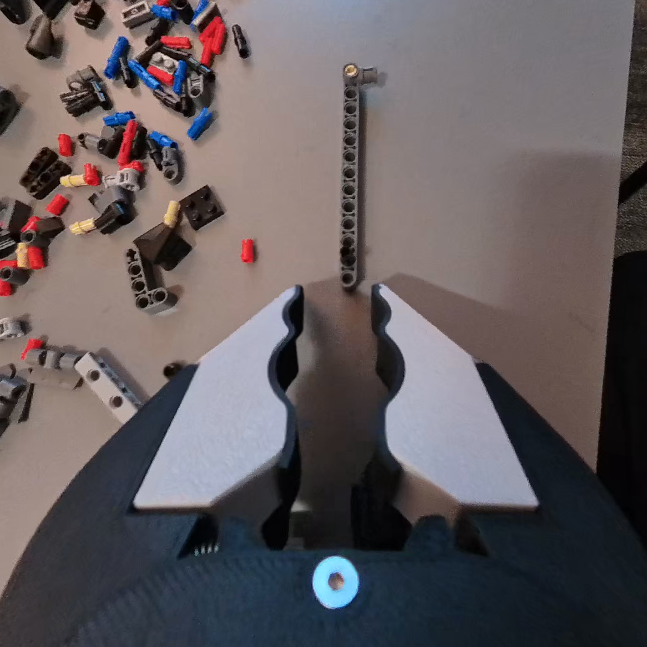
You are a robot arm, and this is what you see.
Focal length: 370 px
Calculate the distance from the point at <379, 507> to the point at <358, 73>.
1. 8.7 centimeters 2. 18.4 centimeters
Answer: 2
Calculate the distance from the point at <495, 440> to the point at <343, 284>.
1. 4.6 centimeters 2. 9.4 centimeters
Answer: 2
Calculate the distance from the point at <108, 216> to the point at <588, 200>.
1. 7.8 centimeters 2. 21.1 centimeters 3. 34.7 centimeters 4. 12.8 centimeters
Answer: 2
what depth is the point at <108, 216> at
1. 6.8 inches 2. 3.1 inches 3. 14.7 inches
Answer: 1
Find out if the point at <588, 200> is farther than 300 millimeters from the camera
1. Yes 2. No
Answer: 2
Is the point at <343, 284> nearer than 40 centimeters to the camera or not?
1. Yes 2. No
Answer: 1
